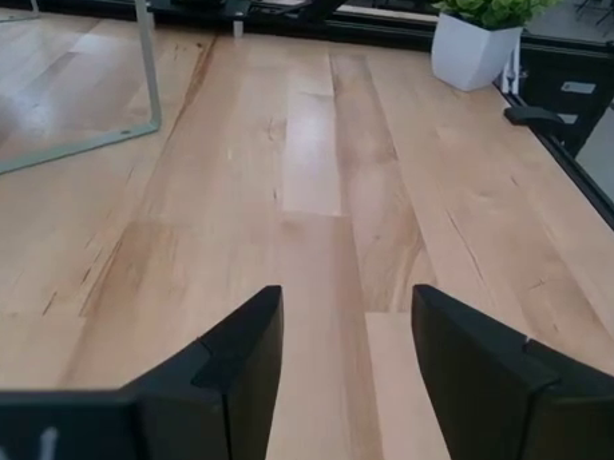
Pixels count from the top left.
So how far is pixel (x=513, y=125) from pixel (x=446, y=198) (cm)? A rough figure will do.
around 17 cm
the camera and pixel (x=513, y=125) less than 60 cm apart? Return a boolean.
true
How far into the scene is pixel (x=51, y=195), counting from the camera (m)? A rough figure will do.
around 0.27 m
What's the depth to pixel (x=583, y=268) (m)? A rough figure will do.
around 0.27 m
